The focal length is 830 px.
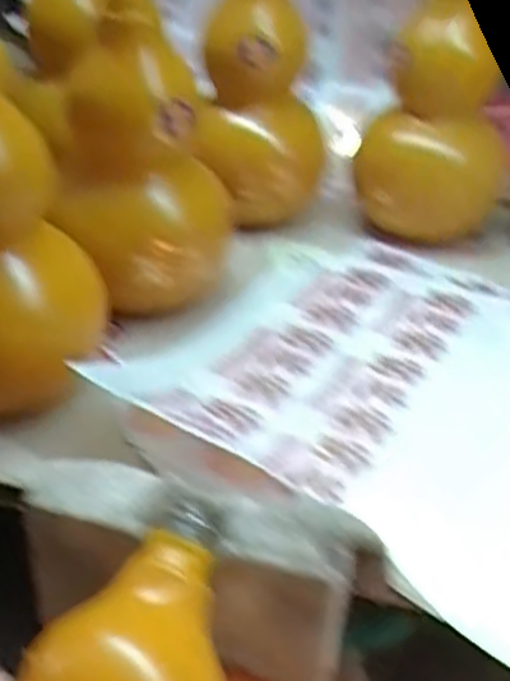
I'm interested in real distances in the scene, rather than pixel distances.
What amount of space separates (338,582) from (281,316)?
0.203 metres

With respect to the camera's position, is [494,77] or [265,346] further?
[494,77]

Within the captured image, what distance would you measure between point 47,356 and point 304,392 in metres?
0.127

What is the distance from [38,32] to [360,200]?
241 mm

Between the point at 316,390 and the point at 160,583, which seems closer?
the point at 160,583

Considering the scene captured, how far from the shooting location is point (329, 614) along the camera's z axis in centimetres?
30.5

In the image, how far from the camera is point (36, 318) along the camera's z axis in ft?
1.245

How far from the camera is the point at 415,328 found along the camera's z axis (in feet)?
1.532

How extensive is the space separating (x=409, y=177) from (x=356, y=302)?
0.106m

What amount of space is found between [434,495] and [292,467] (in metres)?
0.069

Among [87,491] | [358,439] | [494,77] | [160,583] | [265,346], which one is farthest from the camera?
[494,77]

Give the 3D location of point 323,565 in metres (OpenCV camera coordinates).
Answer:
(0.024, 0.080, 0.290)

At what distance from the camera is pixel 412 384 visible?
1.397 ft

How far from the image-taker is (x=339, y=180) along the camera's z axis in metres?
0.581

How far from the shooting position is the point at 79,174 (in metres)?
0.432

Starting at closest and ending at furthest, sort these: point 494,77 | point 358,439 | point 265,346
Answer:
point 358,439 < point 265,346 < point 494,77

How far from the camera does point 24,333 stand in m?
0.381

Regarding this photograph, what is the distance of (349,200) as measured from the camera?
1.948 ft

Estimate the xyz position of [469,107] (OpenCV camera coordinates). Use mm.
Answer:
(134, -144, 525)

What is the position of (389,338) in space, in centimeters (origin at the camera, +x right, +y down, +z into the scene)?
(7.5, -0.1, 45.7)

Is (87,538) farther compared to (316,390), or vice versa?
(316,390)

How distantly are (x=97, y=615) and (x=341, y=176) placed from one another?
38.2cm

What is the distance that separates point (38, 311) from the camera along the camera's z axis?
0.378m
